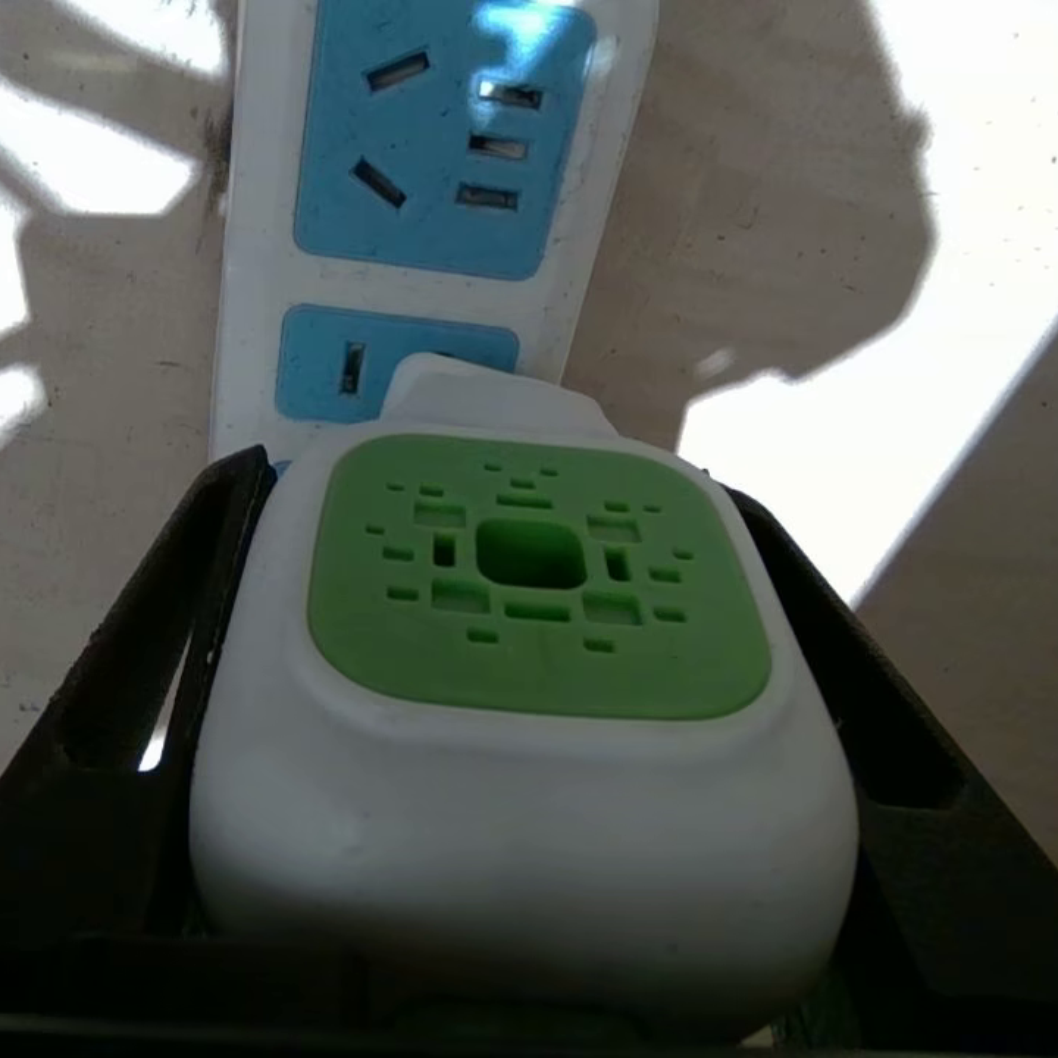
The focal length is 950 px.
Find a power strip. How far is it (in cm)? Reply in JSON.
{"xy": [262, 221], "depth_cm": 13.3}
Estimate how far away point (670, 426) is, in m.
0.186
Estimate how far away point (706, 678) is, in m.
0.071
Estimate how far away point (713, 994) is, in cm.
6.6
